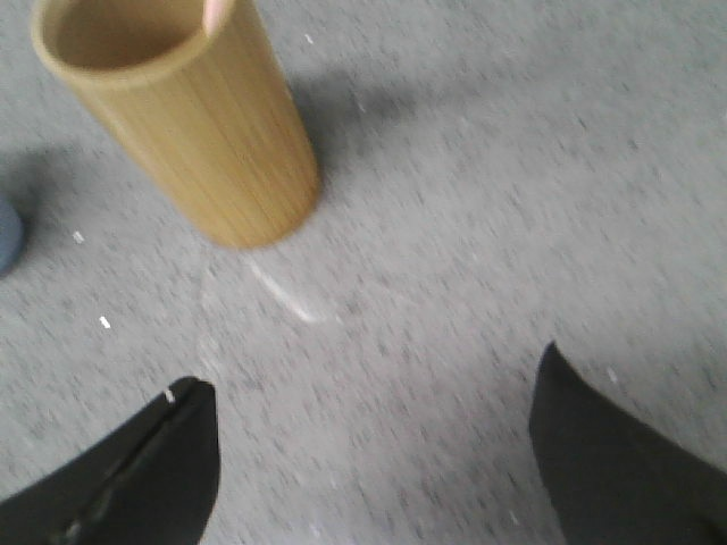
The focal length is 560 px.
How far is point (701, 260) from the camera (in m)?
0.267
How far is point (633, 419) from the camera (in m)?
0.090
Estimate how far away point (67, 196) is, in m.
0.351
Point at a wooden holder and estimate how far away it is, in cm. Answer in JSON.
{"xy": [198, 105], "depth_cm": 20.6}
